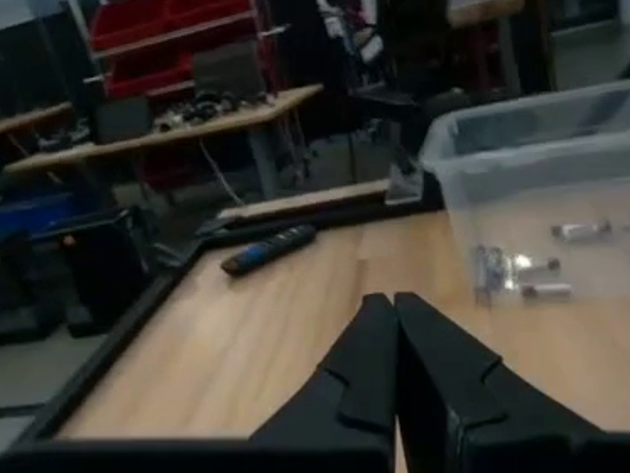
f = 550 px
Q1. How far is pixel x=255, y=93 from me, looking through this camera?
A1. 125.0 inches, roughly.

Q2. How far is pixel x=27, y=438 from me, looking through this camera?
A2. 18.7 inches, roughly.

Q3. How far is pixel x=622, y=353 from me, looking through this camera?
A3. 15.6 inches, roughly.

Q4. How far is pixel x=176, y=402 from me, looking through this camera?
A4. 19.4 inches, roughly.

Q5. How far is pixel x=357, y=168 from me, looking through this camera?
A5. 151.0 inches, roughly.

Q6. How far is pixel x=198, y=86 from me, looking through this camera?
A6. 133.0 inches, roughly.

